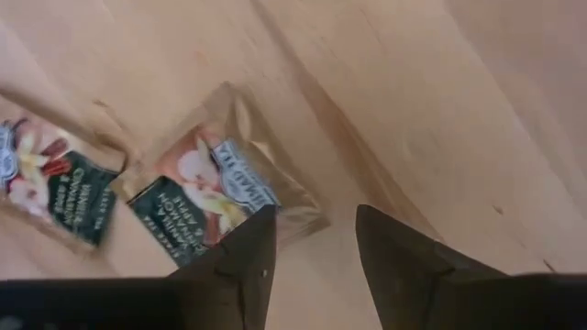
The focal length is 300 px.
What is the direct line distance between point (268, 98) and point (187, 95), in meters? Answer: 0.033
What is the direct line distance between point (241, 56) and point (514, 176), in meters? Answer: 0.103
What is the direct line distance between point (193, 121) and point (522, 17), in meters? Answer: 0.116
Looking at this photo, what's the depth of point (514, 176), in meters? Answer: 0.098
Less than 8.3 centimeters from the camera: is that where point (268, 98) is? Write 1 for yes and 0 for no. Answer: 0
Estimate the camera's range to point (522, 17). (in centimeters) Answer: 8.7
